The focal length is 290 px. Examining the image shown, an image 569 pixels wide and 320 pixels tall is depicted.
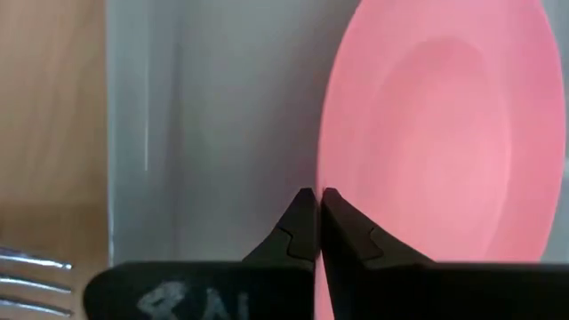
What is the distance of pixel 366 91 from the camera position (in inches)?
5.61

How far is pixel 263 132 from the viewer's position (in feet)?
0.398

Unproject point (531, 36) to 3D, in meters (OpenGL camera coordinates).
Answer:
(0.160, 0.079, -0.181)

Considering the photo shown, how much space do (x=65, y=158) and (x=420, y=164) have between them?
0.169m

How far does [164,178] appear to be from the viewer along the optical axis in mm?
103

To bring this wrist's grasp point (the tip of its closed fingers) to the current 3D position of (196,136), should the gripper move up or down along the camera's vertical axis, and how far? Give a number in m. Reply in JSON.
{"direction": "up", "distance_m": 0.027}

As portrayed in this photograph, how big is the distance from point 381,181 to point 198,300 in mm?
135

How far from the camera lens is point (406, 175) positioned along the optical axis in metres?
0.162

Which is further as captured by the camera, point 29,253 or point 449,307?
point 29,253

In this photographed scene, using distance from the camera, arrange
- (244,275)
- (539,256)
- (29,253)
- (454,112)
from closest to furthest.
(244,275) → (29,253) → (454,112) → (539,256)

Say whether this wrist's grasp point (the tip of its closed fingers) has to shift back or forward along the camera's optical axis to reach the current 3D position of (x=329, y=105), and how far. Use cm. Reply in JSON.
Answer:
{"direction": "forward", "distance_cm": 2.4}

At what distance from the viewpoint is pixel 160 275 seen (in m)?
0.034

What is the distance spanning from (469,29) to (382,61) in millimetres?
70

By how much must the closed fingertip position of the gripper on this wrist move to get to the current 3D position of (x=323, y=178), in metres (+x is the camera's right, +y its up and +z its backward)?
(0.008, 0.010, -0.023)

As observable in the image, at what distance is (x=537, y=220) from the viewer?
21.0 centimetres

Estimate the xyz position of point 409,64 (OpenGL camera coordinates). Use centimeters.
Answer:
(6.8, 5.2, -15.3)

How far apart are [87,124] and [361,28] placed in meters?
0.122

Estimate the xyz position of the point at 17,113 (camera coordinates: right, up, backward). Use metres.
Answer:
(-0.077, 0.014, -0.082)

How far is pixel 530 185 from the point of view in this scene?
209mm

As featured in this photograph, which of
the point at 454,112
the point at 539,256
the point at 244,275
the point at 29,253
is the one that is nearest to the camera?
the point at 244,275

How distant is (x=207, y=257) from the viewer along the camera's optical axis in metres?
0.114

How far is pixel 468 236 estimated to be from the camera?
0.195m

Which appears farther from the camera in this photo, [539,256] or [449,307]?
[539,256]

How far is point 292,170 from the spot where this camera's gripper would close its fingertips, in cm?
2.7

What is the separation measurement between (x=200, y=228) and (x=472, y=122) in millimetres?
179

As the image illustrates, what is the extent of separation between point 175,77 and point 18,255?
7.3 centimetres
